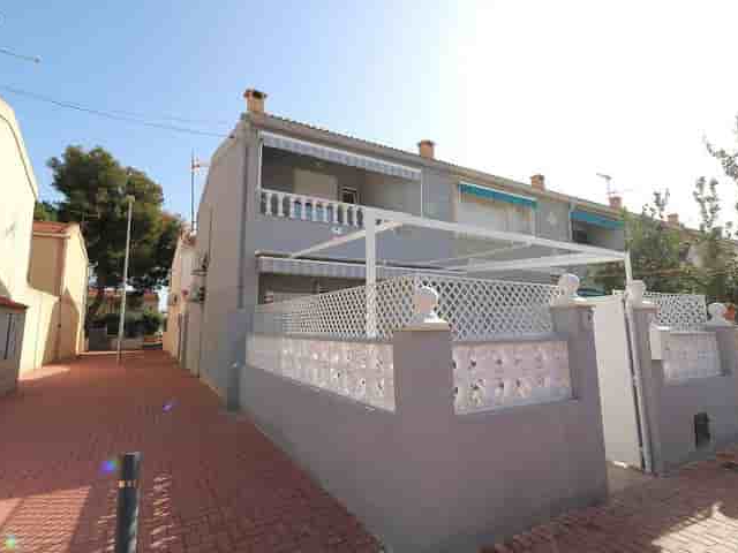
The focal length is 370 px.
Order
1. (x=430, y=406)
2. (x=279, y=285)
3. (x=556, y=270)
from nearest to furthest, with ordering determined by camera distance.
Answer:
(x=430, y=406)
(x=279, y=285)
(x=556, y=270)

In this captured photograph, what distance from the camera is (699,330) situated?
290 inches

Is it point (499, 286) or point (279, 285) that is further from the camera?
point (279, 285)

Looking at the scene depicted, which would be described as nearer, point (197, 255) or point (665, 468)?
point (665, 468)

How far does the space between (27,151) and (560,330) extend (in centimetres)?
2189

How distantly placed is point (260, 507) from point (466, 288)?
12.5 ft

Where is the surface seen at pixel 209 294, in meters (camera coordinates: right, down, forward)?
(-6.78, 0.75, 15.26)

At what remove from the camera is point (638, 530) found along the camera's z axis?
13.6ft

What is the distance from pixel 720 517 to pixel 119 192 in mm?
37313

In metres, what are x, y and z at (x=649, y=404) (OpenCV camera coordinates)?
(4.37, 2.01, 5.88)

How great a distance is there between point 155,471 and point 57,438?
3365mm

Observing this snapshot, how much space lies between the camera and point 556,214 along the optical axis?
58.3ft

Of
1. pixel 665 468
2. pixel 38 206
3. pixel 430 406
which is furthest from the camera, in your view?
pixel 38 206

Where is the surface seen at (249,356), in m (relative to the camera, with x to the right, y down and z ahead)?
(-3.24, 2.16, 9.77)

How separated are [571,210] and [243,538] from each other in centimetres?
1916

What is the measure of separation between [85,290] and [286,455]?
30.8 metres

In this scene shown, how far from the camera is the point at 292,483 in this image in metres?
5.42

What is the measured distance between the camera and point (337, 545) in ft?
12.6

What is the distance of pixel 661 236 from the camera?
46.5 feet

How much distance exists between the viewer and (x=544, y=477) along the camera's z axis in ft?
14.1

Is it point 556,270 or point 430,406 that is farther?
point 556,270

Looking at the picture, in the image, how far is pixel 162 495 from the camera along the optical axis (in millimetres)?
4886

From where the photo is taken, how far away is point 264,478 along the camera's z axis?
219 inches
